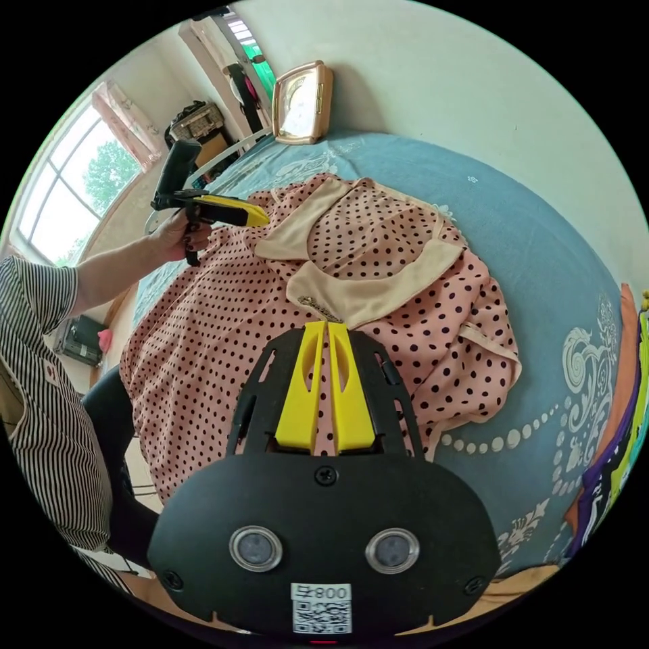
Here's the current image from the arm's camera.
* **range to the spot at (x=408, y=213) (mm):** 237
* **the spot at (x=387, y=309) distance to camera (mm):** 192
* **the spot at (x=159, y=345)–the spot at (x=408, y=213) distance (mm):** 500
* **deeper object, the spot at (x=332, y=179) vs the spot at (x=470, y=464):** spot at (x=332, y=179)
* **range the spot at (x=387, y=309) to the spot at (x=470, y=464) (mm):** 184
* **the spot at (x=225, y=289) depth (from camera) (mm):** 292
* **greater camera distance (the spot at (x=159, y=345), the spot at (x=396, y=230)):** spot at (x=159, y=345)
